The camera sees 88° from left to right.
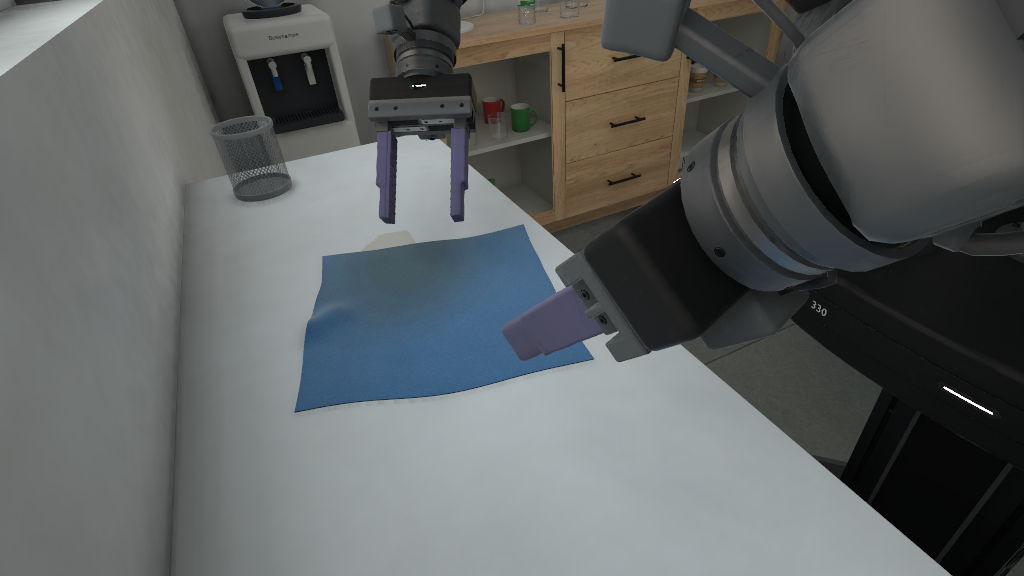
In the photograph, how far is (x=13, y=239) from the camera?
0.927 ft

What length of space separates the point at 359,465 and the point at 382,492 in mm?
31

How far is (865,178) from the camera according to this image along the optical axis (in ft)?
0.441

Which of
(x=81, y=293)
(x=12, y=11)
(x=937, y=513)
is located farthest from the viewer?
(x=937, y=513)

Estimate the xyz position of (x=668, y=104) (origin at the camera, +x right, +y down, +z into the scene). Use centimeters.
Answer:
(67.6, -79.3, 231.4)

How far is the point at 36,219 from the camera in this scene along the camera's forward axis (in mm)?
315

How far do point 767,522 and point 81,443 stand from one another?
39.2cm

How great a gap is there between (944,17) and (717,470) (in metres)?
0.310

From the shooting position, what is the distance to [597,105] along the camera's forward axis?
7.077ft

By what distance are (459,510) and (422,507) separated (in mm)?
25

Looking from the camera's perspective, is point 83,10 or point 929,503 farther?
point 929,503

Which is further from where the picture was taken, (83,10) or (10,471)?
(83,10)

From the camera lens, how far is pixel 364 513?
354mm

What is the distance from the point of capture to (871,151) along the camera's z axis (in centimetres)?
13.2

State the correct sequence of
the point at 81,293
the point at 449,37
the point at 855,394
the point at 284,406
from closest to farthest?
the point at 81,293, the point at 284,406, the point at 449,37, the point at 855,394

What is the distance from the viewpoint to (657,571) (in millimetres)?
311

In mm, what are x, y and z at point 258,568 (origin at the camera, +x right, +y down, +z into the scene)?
(-155, 172, 328)

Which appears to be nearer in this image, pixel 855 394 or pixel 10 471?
pixel 10 471

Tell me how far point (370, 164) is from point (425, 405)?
1.767ft

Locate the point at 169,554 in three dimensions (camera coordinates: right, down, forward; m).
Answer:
(-0.218, 0.169, 0.340)

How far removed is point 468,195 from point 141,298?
1.327ft

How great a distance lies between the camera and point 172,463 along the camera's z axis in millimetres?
397

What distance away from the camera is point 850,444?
141.5 centimetres
